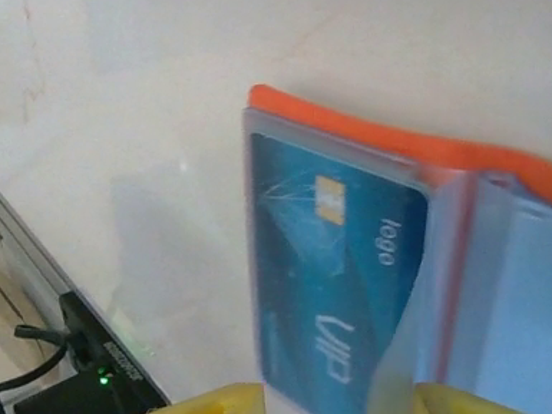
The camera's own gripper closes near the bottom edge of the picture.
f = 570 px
**Would the tool's pointing direction hit within 2 cm of the teal credit card seen at column 337, row 228? (Y/N)**
Y

**If we only count the gripper's forward direction, how far is the teal credit card seen at column 337, row 228 from the fingertips? Use cm. Tell me briefly.**
5.0 cm along the approach axis.

